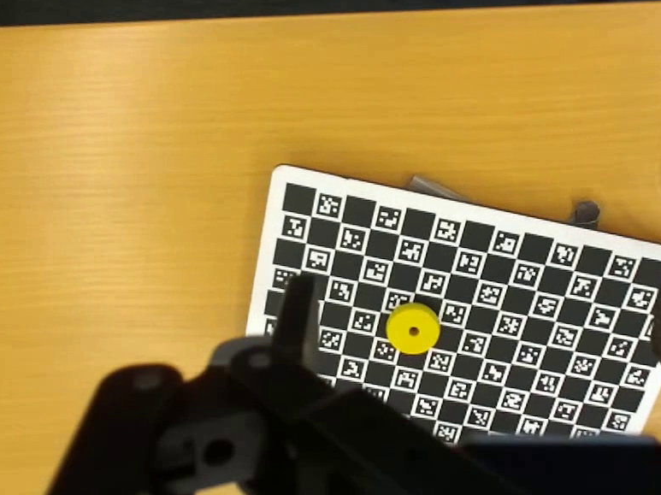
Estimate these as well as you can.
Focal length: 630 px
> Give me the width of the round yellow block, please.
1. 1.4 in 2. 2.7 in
1. 1.4 in
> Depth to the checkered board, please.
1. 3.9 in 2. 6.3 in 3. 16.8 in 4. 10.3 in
3. 16.8 in
